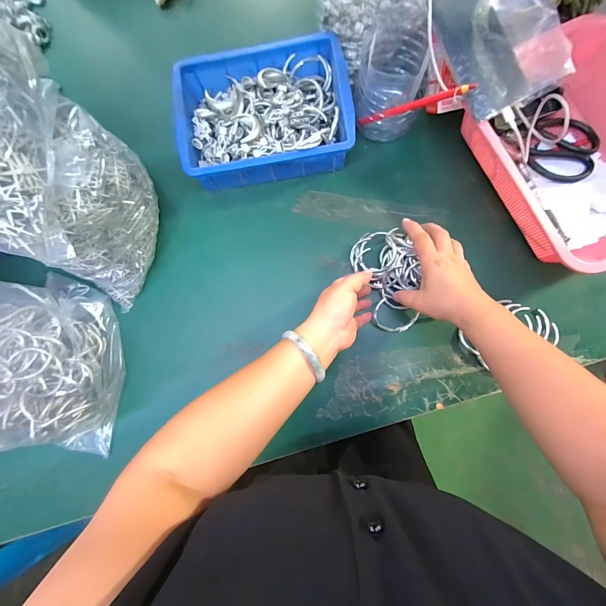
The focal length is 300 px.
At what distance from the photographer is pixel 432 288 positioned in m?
0.35

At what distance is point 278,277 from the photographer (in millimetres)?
458

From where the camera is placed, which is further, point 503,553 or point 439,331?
point 439,331

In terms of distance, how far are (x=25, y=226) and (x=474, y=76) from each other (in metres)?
0.51

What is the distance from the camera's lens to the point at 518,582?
16.4 centimetres

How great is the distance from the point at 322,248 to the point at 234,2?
489mm

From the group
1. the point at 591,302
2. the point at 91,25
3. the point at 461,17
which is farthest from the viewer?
the point at 91,25

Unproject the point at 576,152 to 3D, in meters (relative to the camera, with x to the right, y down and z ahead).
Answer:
(0.391, -0.215, 0.423)

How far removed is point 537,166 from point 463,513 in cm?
46.2

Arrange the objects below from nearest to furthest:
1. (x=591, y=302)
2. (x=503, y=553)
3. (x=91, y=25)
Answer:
(x=503, y=553) < (x=591, y=302) < (x=91, y=25)

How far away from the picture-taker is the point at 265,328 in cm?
45.4

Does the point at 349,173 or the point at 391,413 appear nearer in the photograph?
the point at 391,413

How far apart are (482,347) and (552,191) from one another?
282mm

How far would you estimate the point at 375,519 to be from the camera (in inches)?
7.44

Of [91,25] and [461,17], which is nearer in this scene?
[461,17]

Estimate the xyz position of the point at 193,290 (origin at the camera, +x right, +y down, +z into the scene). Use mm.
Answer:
(-170, -19, 456)

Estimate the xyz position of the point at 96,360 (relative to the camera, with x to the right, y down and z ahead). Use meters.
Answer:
(-0.293, 0.081, 0.419)

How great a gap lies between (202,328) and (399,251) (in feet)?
1.01

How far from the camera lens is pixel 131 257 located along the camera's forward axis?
0.41m

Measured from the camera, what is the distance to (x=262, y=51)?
42.7cm

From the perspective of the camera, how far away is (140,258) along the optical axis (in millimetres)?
422

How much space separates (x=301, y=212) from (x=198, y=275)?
185 millimetres

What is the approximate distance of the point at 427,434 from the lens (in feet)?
3.58
